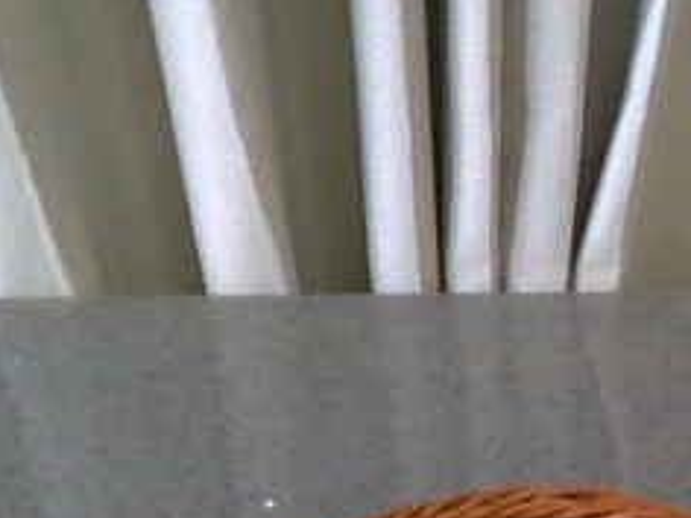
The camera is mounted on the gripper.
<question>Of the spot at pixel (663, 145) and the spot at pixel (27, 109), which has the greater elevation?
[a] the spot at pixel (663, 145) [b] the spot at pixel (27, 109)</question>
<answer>[b] the spot at pixel (27, 109)</answer>
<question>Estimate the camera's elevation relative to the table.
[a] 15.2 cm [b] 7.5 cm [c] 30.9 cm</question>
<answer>[c] 30.9 cm</answer>
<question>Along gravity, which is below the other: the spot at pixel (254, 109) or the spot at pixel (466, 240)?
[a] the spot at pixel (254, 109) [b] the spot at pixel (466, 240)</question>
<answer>[b] the spot at pixel (466, 240)</answer>
